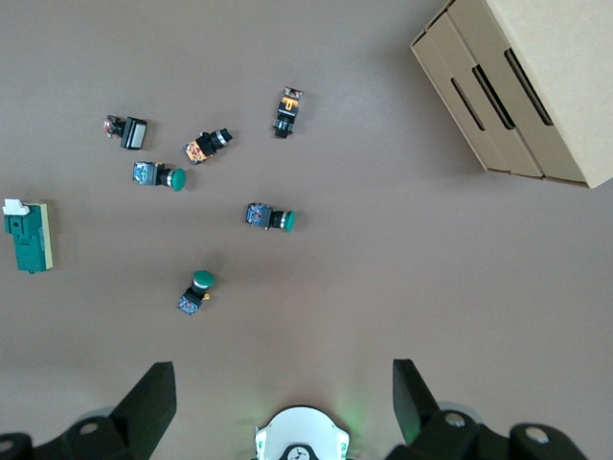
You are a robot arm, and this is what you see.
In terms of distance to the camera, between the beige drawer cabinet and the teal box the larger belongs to the teal box.
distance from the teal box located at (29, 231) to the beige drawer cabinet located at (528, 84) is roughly 75.9cm
